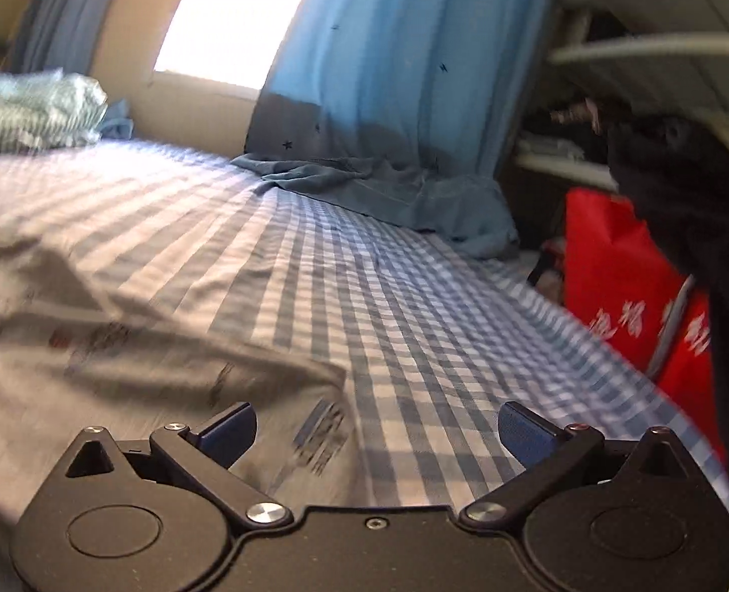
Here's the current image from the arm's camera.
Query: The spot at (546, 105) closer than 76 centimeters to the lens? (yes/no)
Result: No
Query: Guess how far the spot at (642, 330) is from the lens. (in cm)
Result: 40.8 centimeters
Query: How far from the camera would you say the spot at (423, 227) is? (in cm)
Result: 105.9 centimeters
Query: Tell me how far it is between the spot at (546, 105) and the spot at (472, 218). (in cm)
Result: 67.8 centimeters
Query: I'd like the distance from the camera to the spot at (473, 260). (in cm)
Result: 86.5 centimeters
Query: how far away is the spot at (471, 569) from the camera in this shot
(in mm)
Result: 41 millimeters
